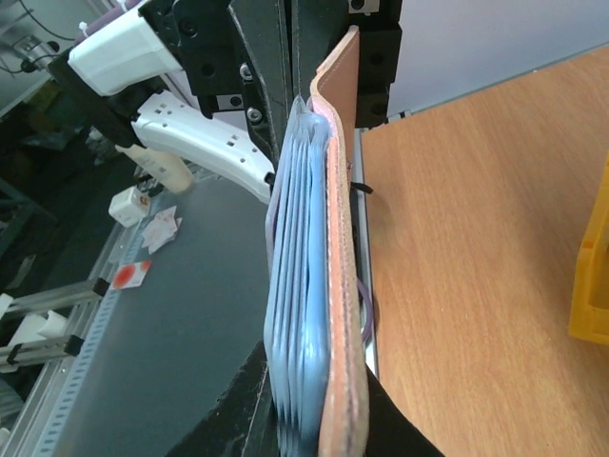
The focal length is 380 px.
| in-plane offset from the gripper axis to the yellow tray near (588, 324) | right by 23 cm, then down by 13 cm |
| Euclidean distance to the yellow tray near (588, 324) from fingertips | 30 cm |
